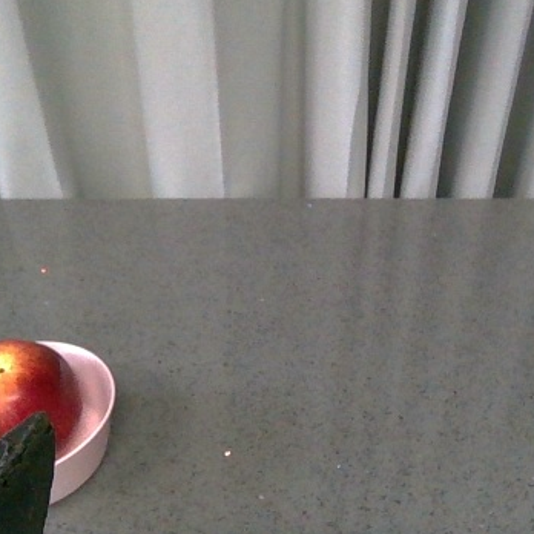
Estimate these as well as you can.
In this image, the depth of the bowl at pixel column 77, row 461 is roughly 36.4 centimeters.
Taken left-right from the claw, the bowl at pixel column 77, row 461 is located 11.6 centimeters to the left.
Moving straight along its axis, the tool tip reaches the level of the apple after 20.0 centimeters.
From the hand's current position, the apple is to the left.
To bring the jaws onto the bowl at pixel column 77, row 461 vertically in the wrist view, the gripper should travel 20.0 centimeters down.
